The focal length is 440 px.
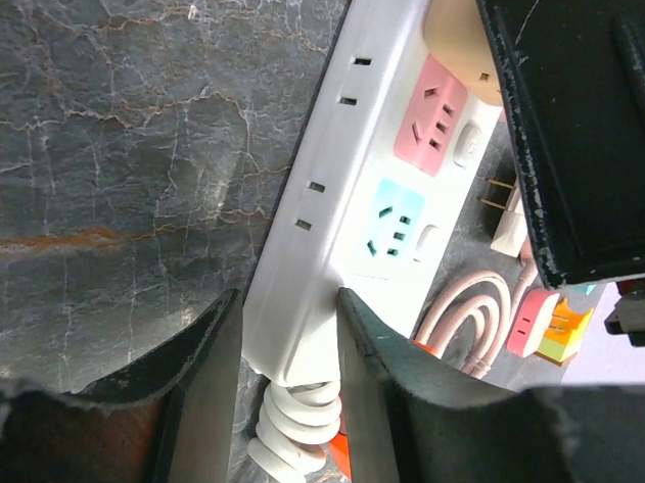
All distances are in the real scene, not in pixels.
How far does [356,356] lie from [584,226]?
0.056 metres

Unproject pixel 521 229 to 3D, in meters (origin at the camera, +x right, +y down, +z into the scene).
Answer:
(0.117, -0.007, 0.269)

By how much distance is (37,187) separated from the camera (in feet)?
0.326

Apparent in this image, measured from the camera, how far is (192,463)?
70 mm

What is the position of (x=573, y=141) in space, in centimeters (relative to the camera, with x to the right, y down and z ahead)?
(5.4, -2.2, 9.9)

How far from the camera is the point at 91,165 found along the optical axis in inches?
4.20

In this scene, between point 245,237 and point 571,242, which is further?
point 245,237

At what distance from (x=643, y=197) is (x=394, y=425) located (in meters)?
0.070

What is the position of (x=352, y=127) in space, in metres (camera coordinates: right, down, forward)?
(0.009, -0.036, 0.139)

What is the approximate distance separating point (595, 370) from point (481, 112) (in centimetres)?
74.9

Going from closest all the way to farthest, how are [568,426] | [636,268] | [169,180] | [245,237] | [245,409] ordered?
[568,426] < [636,268] < [169,180] < [245,237] < [245,409]

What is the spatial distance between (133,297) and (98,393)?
6.5 centimetres

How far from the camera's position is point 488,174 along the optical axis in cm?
27.1

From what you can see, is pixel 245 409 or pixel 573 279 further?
pixel 245 409

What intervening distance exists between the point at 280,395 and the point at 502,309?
214 millimetres

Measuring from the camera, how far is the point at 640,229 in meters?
0.092

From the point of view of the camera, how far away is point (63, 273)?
0.362 feet

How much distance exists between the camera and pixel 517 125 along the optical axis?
10.3 cm

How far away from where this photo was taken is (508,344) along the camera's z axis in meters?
0.432

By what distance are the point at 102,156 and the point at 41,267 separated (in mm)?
32

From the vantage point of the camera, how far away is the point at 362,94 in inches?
5.45

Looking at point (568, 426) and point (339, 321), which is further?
point (339, 321)

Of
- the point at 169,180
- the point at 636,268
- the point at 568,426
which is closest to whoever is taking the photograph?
the point at 568,426
